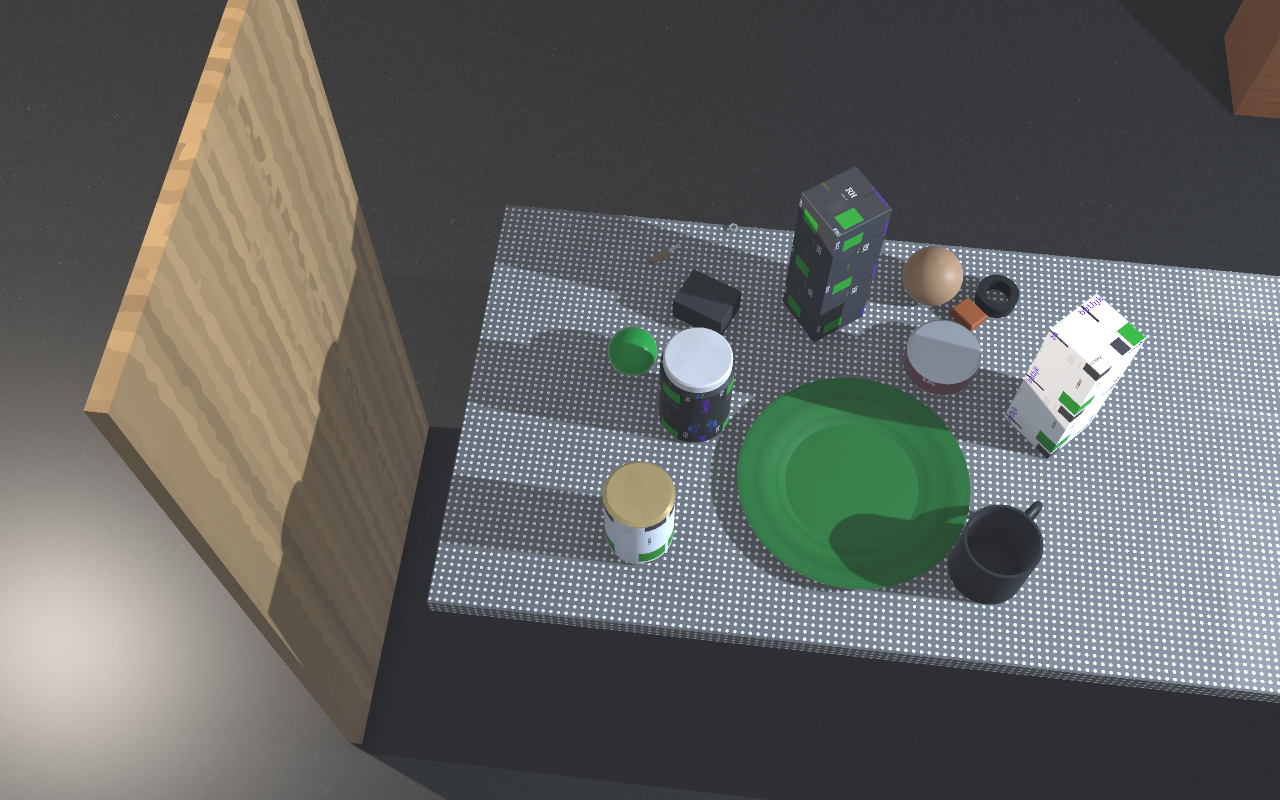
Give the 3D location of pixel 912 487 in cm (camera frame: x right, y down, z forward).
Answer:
(30.1, 9.7, 146.0)

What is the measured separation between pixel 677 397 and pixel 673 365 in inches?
1.45

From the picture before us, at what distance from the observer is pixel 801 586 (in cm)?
141.0

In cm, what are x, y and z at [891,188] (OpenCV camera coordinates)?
(47.5, -39.9, 249.7)

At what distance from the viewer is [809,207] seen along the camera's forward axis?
4.563 feet

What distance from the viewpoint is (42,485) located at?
7.243ft

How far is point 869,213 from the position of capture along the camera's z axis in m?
1.378

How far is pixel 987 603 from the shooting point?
1.398m

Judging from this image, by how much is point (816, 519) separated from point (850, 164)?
124.4cm

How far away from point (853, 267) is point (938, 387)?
17.7 centimetres

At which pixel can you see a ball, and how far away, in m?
(632, 351), 1.486 m

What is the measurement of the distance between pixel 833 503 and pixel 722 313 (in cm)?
25.6

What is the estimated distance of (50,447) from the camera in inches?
88.23

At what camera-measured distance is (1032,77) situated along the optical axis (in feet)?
8.613

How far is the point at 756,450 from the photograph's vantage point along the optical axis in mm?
1471

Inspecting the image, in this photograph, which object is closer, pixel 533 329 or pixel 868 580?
pixel 868 580

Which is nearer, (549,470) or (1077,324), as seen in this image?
(1077,324)

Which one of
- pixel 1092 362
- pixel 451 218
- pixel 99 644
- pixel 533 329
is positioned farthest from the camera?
pixel 451 218
